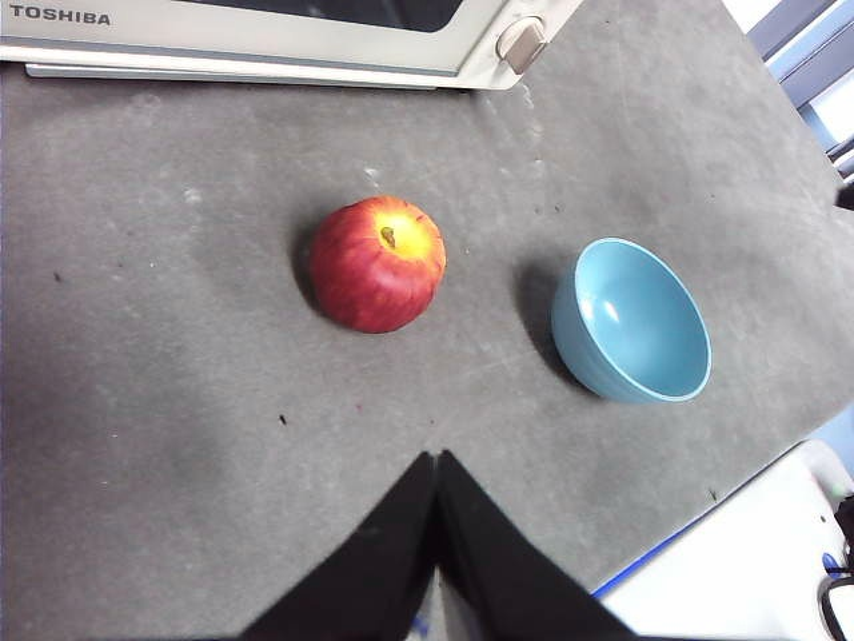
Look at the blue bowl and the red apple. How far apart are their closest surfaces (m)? 0.10
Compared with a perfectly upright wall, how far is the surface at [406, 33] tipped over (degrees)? 1
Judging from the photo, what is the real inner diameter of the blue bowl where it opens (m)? 0.12
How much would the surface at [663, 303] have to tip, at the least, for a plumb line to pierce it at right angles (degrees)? 73
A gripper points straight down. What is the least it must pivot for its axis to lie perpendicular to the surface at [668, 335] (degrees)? 73
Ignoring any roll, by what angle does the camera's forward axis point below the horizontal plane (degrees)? 50
